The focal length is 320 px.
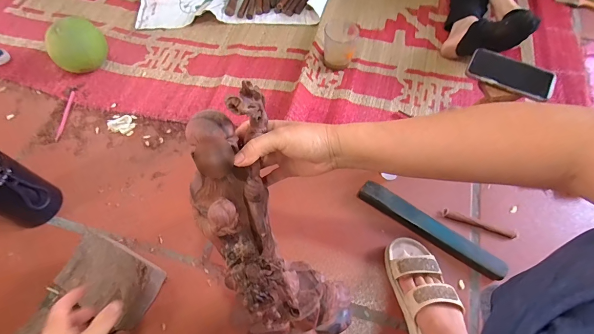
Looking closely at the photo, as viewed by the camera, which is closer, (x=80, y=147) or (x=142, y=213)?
(x=142, y=213)

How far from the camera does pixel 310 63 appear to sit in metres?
0.833

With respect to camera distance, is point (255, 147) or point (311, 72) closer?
point (255, 147)

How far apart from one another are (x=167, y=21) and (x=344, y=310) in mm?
917

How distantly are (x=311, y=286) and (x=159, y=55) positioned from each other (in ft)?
2.450

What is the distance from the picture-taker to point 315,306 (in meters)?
0.476

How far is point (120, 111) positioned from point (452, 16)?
3.126ft

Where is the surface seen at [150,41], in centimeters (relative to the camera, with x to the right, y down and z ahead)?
(-41.9, -35.9, 90.9)

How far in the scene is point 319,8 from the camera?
0.916m

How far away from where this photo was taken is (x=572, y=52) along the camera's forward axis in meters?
0.850

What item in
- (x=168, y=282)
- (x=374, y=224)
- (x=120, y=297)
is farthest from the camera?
(x=374, y=224)

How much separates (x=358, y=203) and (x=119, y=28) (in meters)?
0.857

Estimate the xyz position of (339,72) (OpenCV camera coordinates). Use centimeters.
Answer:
(11.4, -25.1, 84.8)

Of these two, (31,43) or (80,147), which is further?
(31,43)

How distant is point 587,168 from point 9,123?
1.062 meters

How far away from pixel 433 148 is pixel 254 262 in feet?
0.789

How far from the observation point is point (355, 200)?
675 millimetres

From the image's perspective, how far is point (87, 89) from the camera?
32.57 inches

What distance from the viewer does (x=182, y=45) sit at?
0.900m

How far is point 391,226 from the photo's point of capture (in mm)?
655

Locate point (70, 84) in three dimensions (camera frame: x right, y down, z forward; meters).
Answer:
(-0.595, -0.216, 0.834)

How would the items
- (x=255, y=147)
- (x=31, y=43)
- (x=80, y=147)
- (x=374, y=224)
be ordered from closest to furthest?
(x=255, y=147) < (x=374, y=224) < (x=80, y=147) < (x=31, y=43)

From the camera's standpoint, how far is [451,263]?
612mm
